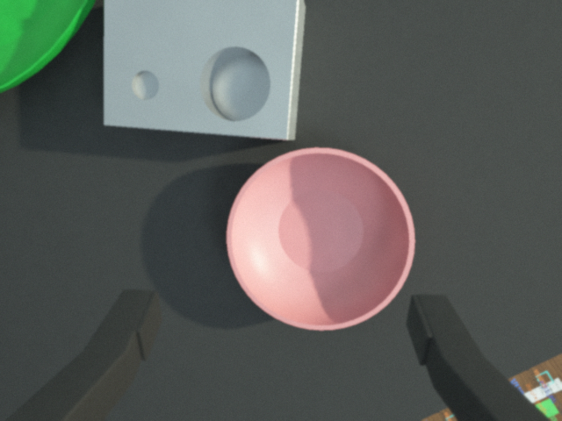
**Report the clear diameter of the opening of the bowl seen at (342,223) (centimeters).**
10

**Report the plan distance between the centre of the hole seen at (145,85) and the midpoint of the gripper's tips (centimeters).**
12

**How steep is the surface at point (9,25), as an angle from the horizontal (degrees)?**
0

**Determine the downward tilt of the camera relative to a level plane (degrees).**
78

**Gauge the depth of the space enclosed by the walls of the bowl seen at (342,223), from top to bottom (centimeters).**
3

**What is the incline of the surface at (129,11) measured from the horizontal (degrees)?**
0

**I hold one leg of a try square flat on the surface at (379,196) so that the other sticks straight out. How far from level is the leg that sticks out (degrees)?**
47

